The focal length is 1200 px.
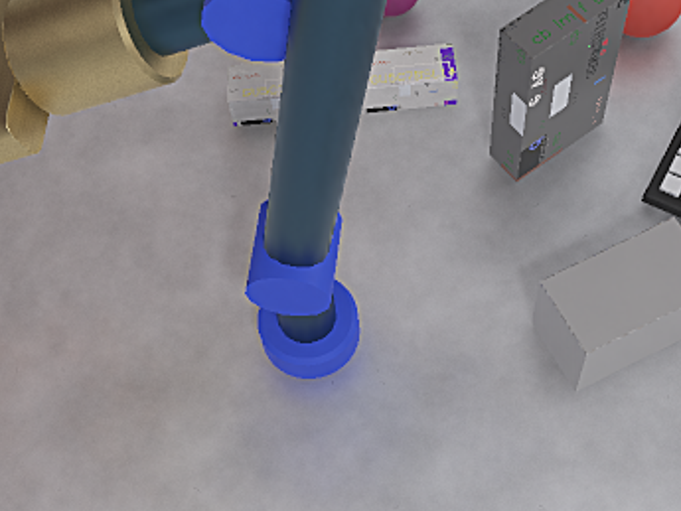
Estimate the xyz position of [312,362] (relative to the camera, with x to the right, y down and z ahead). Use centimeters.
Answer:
(-2.1, 8.0, 90.2)

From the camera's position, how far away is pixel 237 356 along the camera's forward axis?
3.096ft

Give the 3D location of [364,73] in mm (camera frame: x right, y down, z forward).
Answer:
(12, -92, 607)

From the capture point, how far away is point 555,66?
2.884ft

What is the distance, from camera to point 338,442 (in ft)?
2.973

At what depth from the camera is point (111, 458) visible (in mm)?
912

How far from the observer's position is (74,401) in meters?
0.935

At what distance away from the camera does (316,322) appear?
2.884ft

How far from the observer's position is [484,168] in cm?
100.8

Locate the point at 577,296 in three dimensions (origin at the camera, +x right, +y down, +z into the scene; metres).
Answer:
(0.170, 0.030, 0.868)

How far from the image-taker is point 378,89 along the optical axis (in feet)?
3.315

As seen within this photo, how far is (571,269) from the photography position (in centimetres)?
87.8
